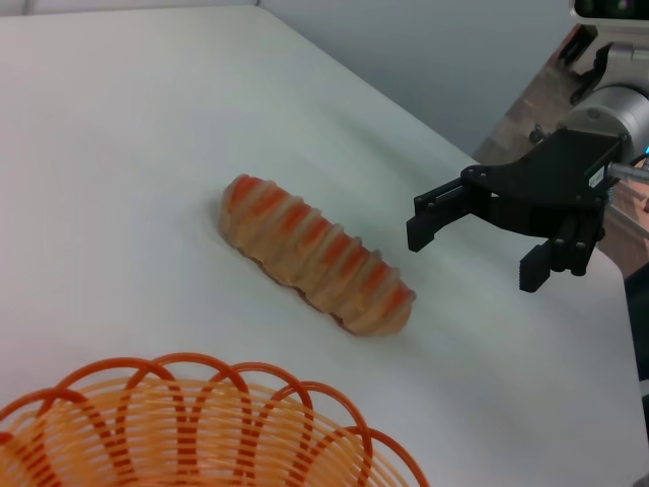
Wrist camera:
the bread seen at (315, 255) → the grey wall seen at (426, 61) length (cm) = 52
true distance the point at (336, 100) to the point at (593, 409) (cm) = 40
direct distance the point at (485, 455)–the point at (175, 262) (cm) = 21
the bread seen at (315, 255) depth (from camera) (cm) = 37
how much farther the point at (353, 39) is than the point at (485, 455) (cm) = 45
